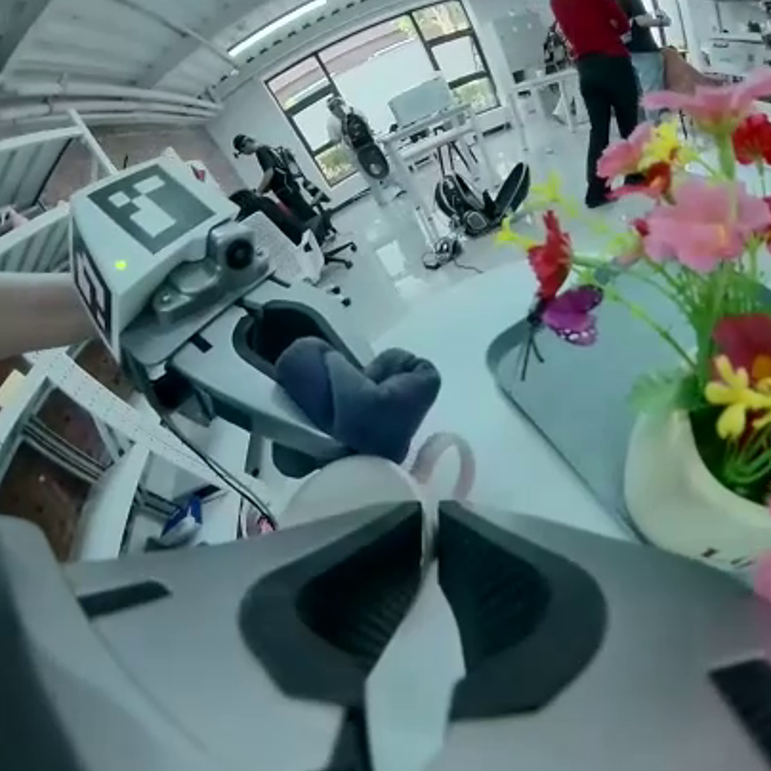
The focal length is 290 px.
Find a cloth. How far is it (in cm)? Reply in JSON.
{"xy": [373, 411], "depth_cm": 12.4}
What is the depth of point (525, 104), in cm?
295.9
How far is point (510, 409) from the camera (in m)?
0.22
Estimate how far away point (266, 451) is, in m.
1.27
